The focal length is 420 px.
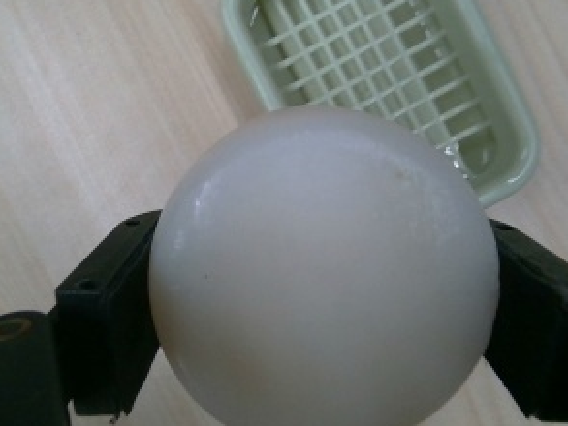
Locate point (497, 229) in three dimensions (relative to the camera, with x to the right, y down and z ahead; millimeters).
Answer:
(45, 3, 90)

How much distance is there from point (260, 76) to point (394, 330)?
0.108m

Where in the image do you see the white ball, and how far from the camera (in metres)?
[324,268], 0.071 metres

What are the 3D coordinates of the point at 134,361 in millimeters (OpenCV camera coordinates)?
(-27, 27, 75)

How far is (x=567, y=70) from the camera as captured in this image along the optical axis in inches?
7.31

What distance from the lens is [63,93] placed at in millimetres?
182

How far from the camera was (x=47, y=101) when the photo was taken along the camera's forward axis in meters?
0.182

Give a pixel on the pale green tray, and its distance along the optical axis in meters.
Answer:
(386, 72), 0.168 meters

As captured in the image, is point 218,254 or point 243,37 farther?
point 243,37

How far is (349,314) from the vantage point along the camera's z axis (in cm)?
7.3

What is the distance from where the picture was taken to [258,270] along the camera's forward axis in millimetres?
72

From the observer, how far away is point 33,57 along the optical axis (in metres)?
0.181

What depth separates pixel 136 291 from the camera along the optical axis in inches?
2.98

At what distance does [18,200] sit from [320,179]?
0.560 ft

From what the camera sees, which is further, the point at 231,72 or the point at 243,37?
the point at 231,72

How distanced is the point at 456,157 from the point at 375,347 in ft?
0.405

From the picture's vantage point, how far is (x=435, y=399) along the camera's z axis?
0.080m

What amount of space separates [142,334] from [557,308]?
71mm

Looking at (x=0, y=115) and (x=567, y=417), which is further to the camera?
(x=0, y=115)
